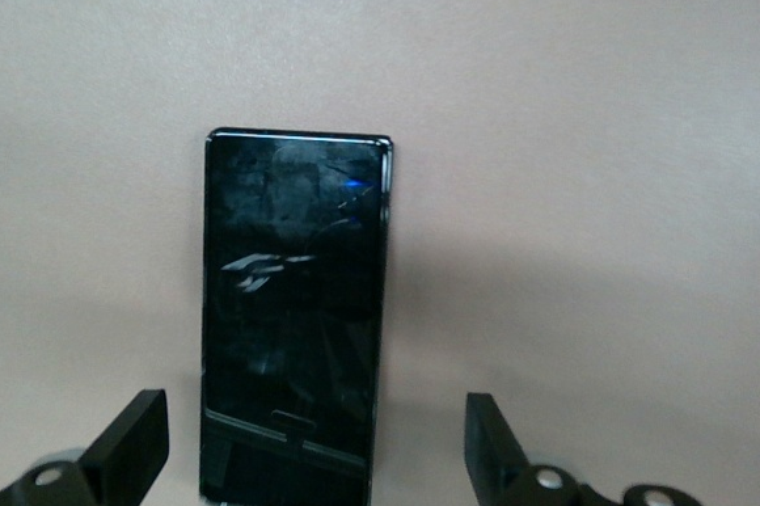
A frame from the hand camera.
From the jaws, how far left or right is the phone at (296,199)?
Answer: Maybe 1 cm left.
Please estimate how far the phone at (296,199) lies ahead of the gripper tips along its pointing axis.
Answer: 3 cm along the approach axis.
